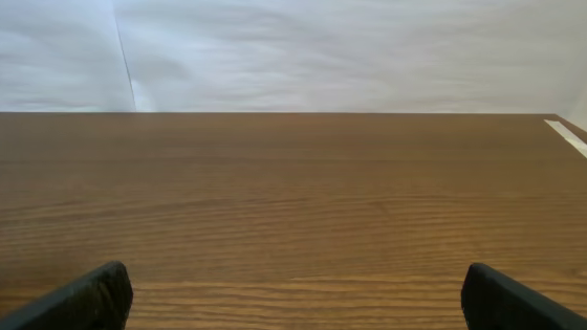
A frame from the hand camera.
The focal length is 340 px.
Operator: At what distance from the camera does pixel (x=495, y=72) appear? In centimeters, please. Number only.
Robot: 61.2
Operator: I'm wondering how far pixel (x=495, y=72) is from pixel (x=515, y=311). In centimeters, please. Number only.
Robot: 65.3
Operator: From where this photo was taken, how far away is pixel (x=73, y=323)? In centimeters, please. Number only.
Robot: 7.6
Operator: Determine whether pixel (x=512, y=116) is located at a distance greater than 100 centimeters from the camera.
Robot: No.
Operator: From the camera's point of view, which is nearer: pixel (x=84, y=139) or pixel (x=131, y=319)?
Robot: pixel (x=131, y=319)
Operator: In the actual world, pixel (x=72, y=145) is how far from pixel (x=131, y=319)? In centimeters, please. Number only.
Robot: 34.7
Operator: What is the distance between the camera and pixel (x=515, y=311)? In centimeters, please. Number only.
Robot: 7.3
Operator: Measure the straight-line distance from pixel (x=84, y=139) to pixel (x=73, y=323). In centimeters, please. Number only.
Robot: 53.2
